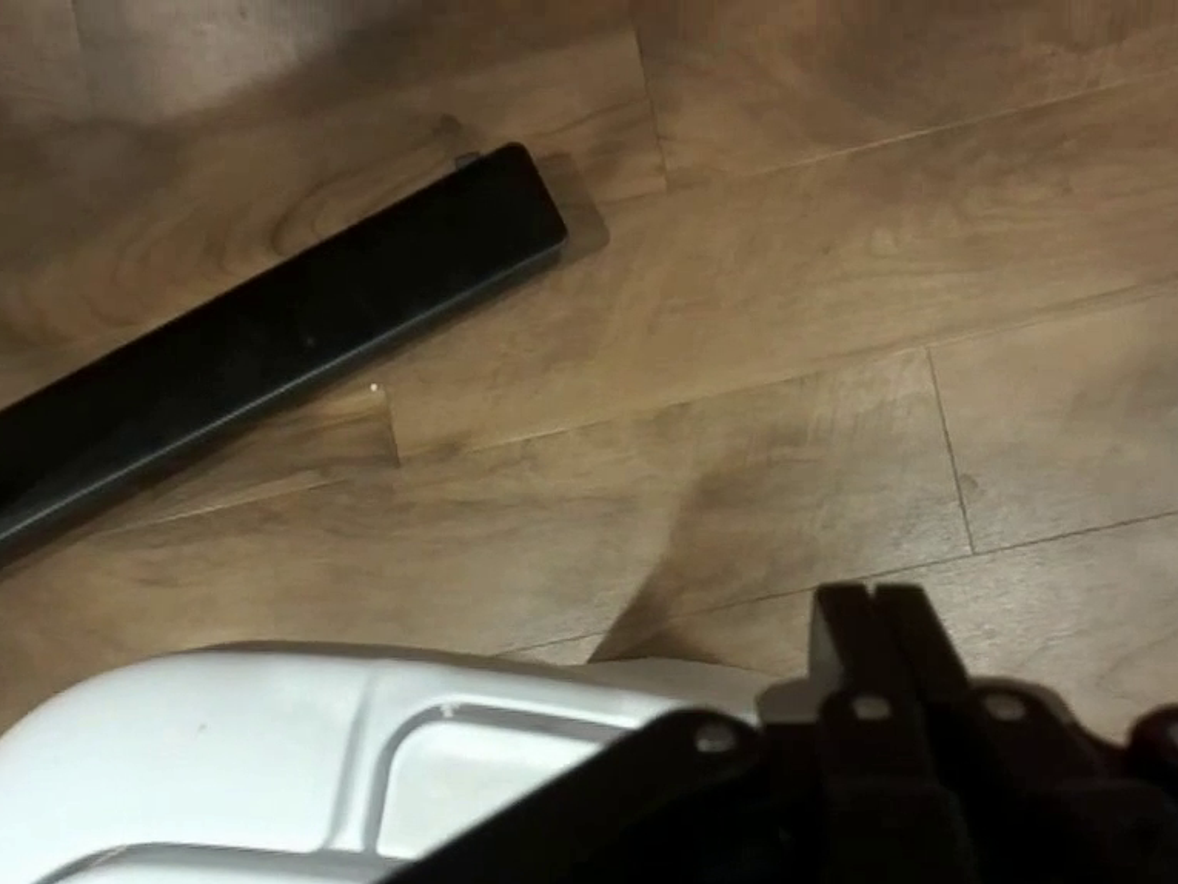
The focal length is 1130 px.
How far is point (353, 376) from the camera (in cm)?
86.2
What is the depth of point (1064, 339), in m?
0.81
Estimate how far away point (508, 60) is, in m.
0.85
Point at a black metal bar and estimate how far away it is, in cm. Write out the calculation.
Position in the image: (288, 333)
Endpoints: (107, 355), (170, 469)
Apparent size = √((170 − 107)² + (469 − 355)²) = 130 px
Physical size ≈ 8.7 cm
Depth = focal length × physical size / apparent size = 1130 × 8.7 / 130 = 75.6 cm
